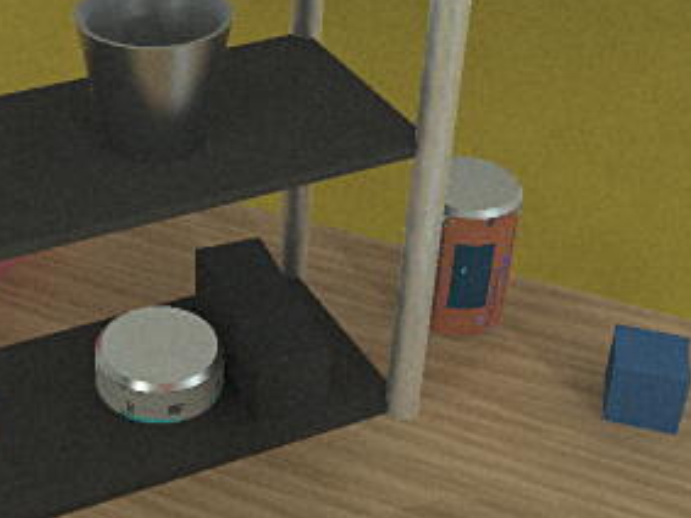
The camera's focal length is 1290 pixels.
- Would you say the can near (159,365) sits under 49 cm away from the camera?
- nope
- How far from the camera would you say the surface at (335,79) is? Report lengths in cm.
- around 81.9 cm
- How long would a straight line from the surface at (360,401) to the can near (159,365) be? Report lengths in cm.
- around 13.6 cm
